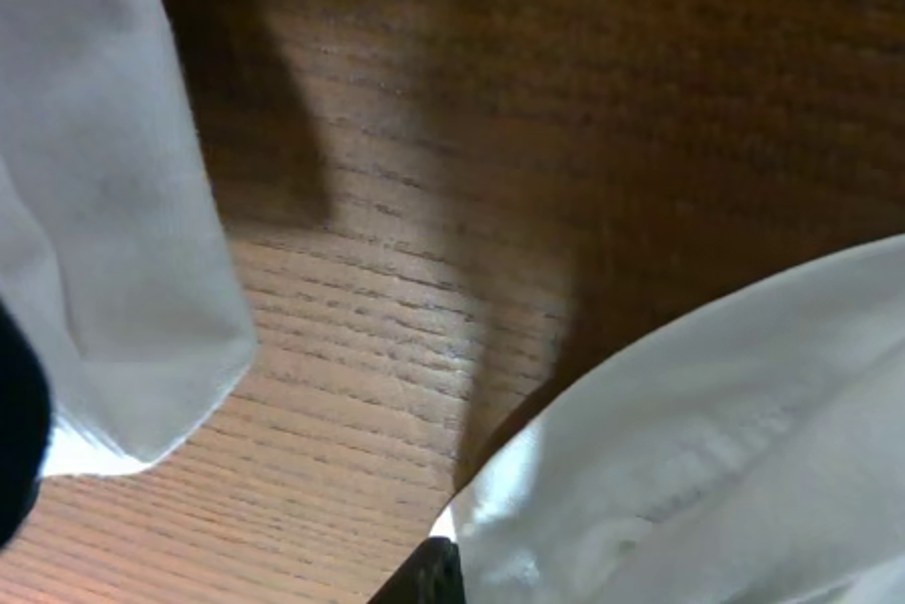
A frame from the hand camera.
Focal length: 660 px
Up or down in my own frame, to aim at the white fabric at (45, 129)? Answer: Head up to aim at the white fabric at (45, 129).
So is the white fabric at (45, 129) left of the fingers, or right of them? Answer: Left for the white fabric at (45, 129).
